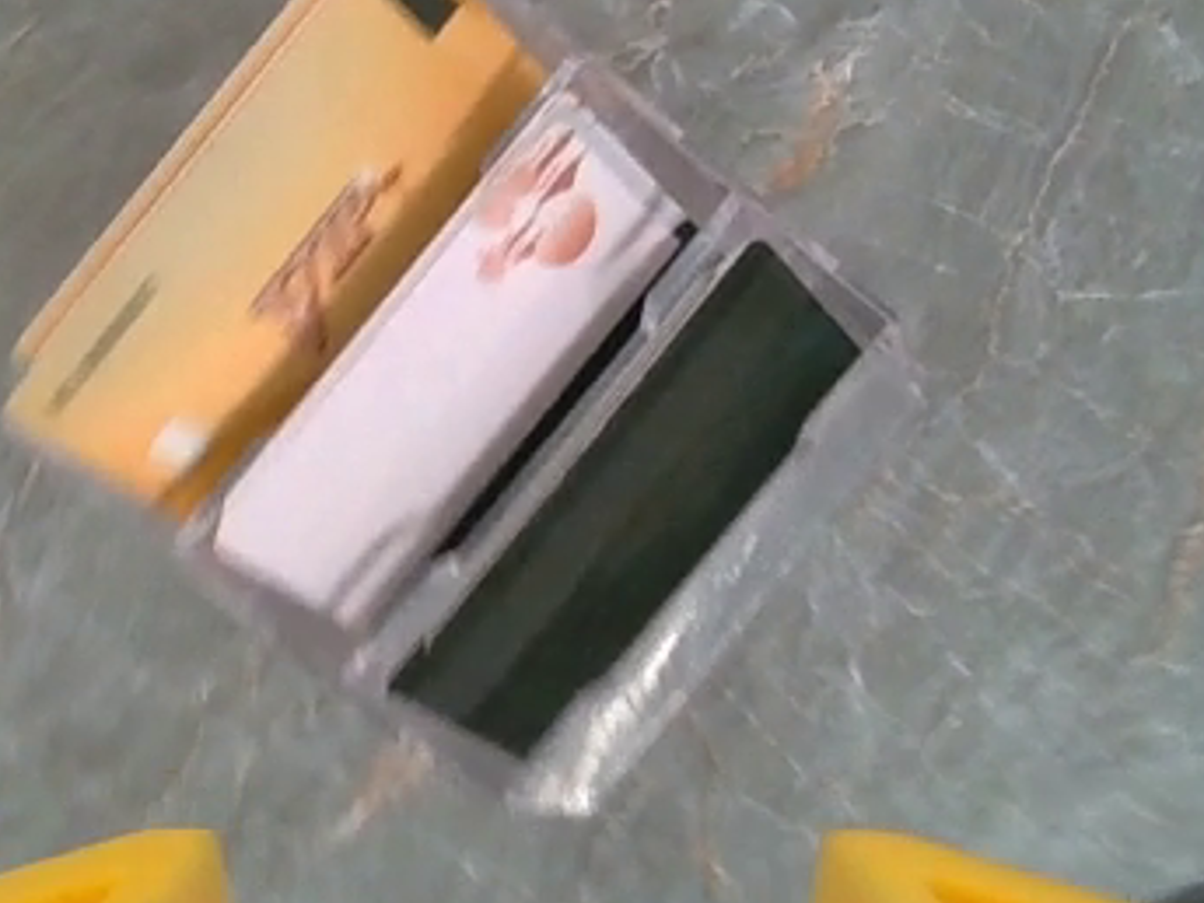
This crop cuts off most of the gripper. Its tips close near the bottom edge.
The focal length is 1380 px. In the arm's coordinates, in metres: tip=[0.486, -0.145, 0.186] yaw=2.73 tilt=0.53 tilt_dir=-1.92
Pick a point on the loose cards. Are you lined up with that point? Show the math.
Loose cards: pixel (449, 348)
Spot straight below the gripper: (558, 664)
Error right in the image ≈ -0.016 m
Error up in the image ≈ 0.051 m
Image right, in the arm's axes = (cos(yaw), sin(yaw)) = (cos(2.73), sin(2.73)) = (-0.916, 0.400)
Image up, in the arm's axes = (-sin(yaw), cos(yaw)) = (-0.400, -0.916)
Move = error right × image right + error up × image up = -0.016 × (-0.916, 0.400) + 0.051 × (-0.400, -0.916) = (-0.006, -0.053) m
New position = tip + move = (0.486, -0.145) + (-0.006, -0.053) = (0.480, -0.198) m
Distance to move = √((-0.006)² + (-0.053)²) = 0.053 m
Lined up (within 0.02 m)? 0.053 ≥ 0.02, so no
